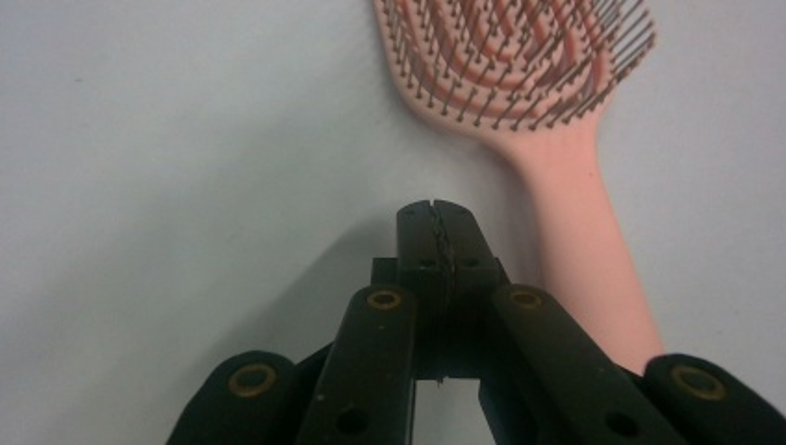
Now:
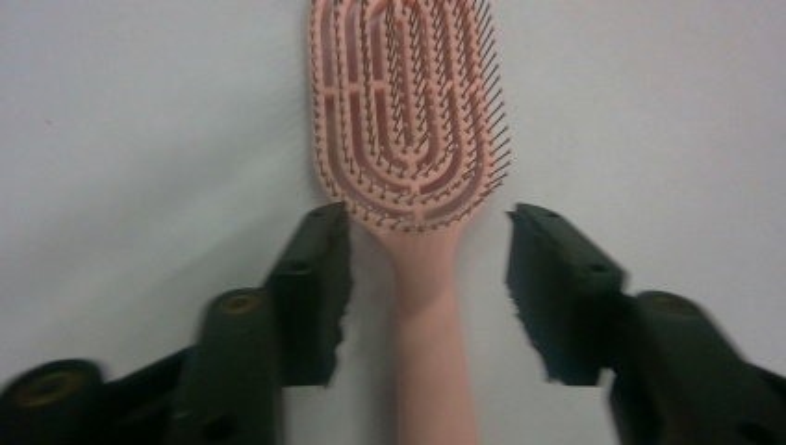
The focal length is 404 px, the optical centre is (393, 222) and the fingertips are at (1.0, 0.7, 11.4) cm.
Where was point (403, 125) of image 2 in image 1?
[498, 17]
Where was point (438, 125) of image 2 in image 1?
[538, 11]
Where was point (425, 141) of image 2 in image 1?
[528, 30]
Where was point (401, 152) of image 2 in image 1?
[502, 46]
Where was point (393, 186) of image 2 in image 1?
[502, 84]
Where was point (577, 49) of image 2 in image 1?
out of view
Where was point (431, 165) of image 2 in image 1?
[542, 54]
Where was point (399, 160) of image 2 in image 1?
[501, 54]
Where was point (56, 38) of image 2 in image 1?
out of view
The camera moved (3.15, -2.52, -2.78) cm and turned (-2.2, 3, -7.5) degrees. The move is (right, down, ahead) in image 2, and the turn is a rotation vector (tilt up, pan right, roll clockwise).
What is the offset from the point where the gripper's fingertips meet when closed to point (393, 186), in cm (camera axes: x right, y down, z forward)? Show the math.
Same point in image 1: (502, 84)
Lens distortion: small
Without the rotation = (502, 84) rotated by (2.2, -3, 7.5) degrees = (499, 83)
Shift in x = 499 − 393 = 106 px
Pixels from centre = 499 − 393 = 106 px
Depth = (focal length × move right − pixels from centre × move ahead) / shift = (404 × 3.15 − 106 × (-2.78)) / 106 = (1272.6 − (-294.68)) / 106 = 1567.28 / 106 = 14.8 cm
Right of the camera = (x − centre x) × depth / focal length = (393 − 393) × 14.8 / 404 = 0.0 cm
Down from the camera = (y − centre y) × depth / focal length = (186 − 222) × 14.8 / 404 = -1.3 cm
From the fingertips = (right, down, depth) − fingertips = (0.0, -1.3, 14.8) − (1.0, 0.7, 11.4) = (-1.0, -2.0, 3.4) cm
Between the fingers? no
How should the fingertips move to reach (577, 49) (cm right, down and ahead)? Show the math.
Same point in image 1: out of view, so can't triangulate
Depth by eye ≈ 17.9 cm
Right of the camera = (x − centre x) × depth / focal length = (577 − 393) × 17.9 / 404 = 8.2 cm
Down from the camera = (y − centre y) × depth / focal length = (49 − 222) × 17.9 / 404 = -7.7 cm
From the fingertips = (right, down, depth) − fingertips = (8.2, -7.7, 17.9) − (1.0, 0.7, 11.4) = (7.2, -8.4, 6.5) cm
Between the fingers? no
